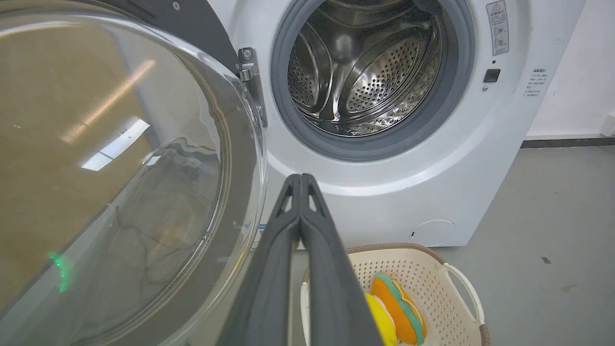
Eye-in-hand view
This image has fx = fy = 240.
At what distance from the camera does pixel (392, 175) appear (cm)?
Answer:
Close to 51.5 centimeters.
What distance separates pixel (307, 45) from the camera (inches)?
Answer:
Maybe 27.9 inches.
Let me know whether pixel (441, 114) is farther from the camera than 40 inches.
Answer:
No.
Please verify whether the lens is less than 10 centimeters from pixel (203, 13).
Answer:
No.
